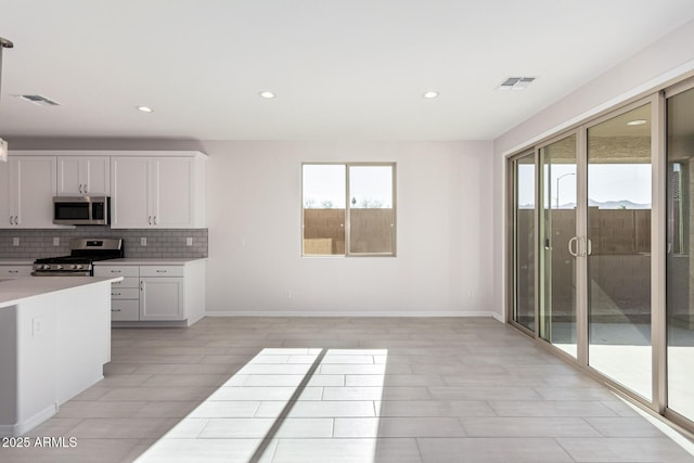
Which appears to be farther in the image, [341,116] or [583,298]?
[341,116]

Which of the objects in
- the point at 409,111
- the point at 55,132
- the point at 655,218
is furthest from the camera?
the point at 55,132

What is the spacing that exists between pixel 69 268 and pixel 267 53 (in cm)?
384

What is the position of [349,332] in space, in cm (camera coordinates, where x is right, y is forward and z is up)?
(3, 477, -123)

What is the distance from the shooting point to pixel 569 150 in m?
3.72

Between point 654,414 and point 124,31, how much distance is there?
432 cm

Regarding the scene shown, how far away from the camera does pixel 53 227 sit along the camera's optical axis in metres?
5.29

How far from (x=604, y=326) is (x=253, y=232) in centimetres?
427

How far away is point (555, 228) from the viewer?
397 centimetres

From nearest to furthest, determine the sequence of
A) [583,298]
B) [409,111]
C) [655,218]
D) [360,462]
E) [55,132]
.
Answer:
1. [360,462]
2. [655,218]
3. [583,298]
4. [409,111]
5. [55,132]

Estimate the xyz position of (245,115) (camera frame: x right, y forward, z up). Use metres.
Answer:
(-1.13, 4.37, 1.29)

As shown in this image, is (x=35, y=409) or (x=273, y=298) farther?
(x=273, y=298)

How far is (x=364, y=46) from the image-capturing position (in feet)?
8.87

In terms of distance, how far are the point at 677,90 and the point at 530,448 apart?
241 centimetres

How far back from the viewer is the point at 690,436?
7.82 feet

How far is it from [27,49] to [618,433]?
4.70 metres

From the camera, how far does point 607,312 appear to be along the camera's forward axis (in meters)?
3.21

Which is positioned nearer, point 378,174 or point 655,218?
point 655,218

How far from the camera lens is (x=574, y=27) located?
96.4 inches

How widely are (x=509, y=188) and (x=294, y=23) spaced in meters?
3.71

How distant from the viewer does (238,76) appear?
3250mm

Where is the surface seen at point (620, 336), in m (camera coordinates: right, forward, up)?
(2.15, 3.08, -0.83)

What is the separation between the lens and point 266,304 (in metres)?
5.61
